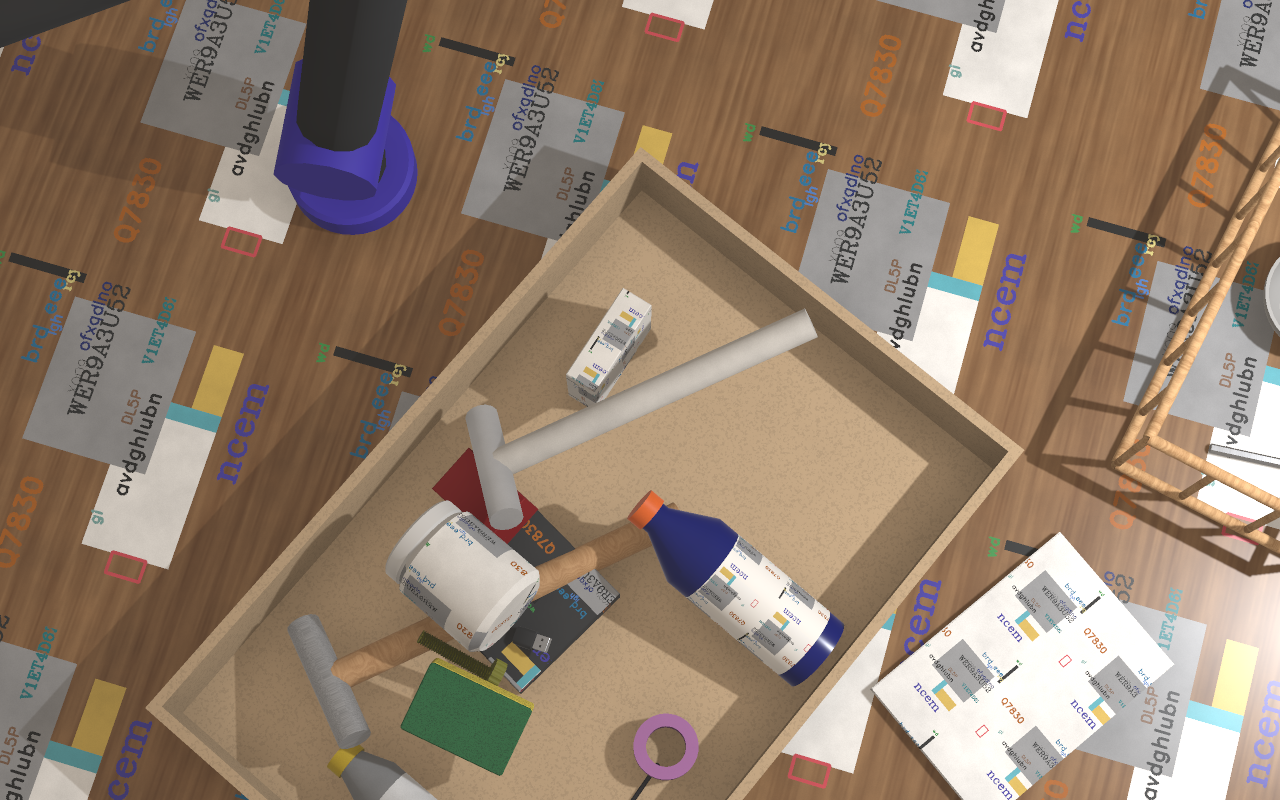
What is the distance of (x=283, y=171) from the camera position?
155.6 cm

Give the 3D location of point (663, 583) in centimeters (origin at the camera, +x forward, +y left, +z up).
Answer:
(160.3, -1.9, -15.1)

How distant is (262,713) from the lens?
1579 mm

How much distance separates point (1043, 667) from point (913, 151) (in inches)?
17.97

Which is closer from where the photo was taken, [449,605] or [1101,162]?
[449,605]

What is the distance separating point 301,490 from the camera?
162.3cm

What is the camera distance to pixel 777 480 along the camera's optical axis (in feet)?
5.325

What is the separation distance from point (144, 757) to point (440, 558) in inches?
12.35

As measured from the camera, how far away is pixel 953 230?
1675 mm

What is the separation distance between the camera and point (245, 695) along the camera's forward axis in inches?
62.28

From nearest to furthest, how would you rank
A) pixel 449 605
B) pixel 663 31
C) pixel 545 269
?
pixel 449 605 → pixel 545 269 → pixel 663 31

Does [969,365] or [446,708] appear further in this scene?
[969,365]

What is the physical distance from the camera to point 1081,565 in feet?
5.251

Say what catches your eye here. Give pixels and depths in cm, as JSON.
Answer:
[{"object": "bottle", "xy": [740, 589], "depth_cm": 151.9}, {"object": "jar", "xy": [462, 575], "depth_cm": 147.9}]

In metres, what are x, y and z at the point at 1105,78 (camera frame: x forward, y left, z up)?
(1.707, -0.409, 0.282)

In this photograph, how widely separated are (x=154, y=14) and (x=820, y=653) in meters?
0.809

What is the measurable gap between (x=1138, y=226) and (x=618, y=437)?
1.592 feet

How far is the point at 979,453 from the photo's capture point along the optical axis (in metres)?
1.616
